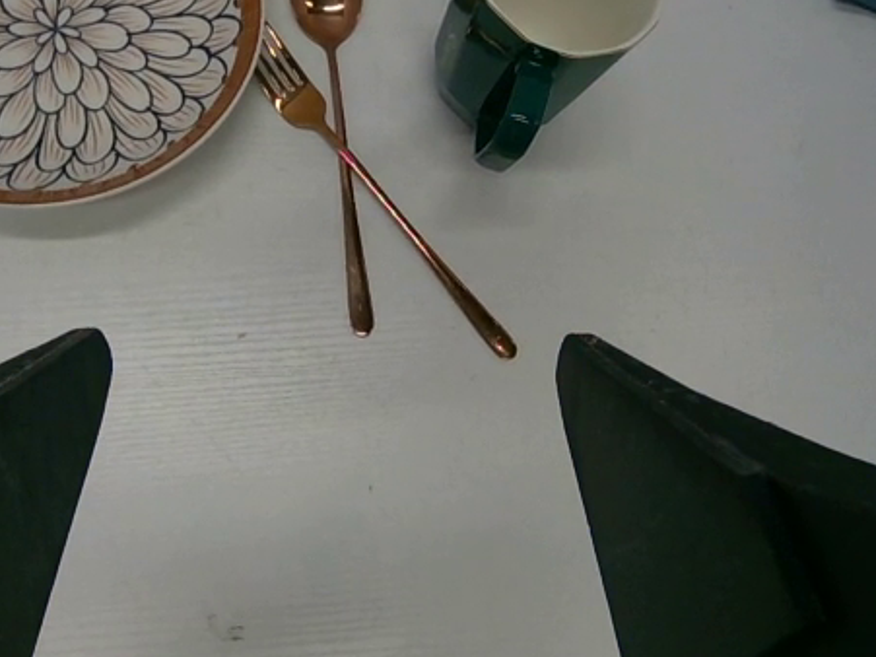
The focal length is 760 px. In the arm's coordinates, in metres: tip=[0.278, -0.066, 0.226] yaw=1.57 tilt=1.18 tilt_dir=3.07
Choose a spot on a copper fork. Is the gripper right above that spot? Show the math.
Copper fork: pixel (294, 94)
Spot straight below the gripper: (277, 430)
Offset right in the image ~ 0.003 m
Offset up in the image ~ 0.168 m
Image right, in the arm's axes = (cos(yaw), sin(yaw)) = (cos(1.57), sin(1.57)) = (0.001, 1.000)
Image up, in the arm's axes = (-sin(yaw), cos(yaw)) = (-1.000, 0.001)
Move = offset right * image right + offset up * image up = 0.003 * (0.001, 1.000) + 0.168 * (-1.000, 0.001) = (-0.168, 0.003) m
Target = tip + move = (0.278, -0.066) + (-0.168, 0.003) = (0.110, -0.063) m
Distance to move = sqrt((-0.168)**2 + 0.003**2) = 0.168 m
Lined up (within 0.02 m)? 0.168 >= 0.02, so no
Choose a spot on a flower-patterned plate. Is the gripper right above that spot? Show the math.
Flower-patterned plate: pixel (33, 16)
Spot straight below the gripper: (277, 430)
Offset right in the image ~ -0.130 m
Offset up in the image ~ 0.204 m
Image right, in the arm's axes = (cos(yaw), sin(yaw)) = (cos(1.57), sin(1.57)) = (0.001, 1.000)
Image up, in the arm's axes = (-sin(yaw), cos(yaw)) = (-1.000, 0.001)
Move = offset right * image right + offset up * image up = -0.130 * (0.001, 1.000) + 0.204 * (-1.000, 0.001) = (-0.204, -0.130) m
Target = tip + move = (0.278, -0.066) + (-0.204, -0.130) = (0.074, -0.196) m
Distance to move = sqrt((-0.204)**2 + (-0.130)**2) = 0.242 m
Lined up (within 0.02 m)? 0.242 >= 0.02, so no
